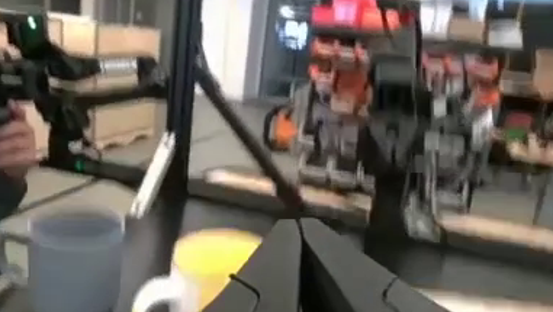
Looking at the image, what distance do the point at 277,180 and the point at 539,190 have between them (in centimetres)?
226.3

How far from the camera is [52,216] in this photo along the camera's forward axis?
0.446m

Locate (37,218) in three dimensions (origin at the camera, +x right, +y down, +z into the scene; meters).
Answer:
(-0.225, 0.059, 0.426)

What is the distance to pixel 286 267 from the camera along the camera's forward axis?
0.078 meters

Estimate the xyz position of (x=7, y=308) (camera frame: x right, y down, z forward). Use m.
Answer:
(-0.259, 0.147, 0.433)

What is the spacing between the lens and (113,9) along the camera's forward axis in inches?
175.28

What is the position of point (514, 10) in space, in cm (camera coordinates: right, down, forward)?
(212.3, -129.9, 430.8)

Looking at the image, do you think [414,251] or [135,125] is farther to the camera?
[135,125]

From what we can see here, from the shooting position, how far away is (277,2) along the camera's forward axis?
469.0cm

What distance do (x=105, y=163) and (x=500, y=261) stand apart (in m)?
0.689

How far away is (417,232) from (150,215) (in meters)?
0.414

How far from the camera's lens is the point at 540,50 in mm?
4109

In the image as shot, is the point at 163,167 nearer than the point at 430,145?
No

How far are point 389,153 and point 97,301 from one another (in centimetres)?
35.2

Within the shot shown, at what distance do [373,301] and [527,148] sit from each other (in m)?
2.445

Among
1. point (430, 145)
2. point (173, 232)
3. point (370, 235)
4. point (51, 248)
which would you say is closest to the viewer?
point (51, 248)

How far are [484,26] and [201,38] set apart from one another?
174.1cm

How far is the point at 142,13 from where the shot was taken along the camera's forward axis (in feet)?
14.676

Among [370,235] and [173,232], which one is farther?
[370,235]

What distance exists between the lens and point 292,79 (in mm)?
4818

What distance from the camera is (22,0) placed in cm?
428.2

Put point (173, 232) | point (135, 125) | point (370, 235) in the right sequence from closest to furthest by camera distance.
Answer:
point (173, 232) → point (370, 235) → point (135, 125)

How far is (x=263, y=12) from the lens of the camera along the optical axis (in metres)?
4.714
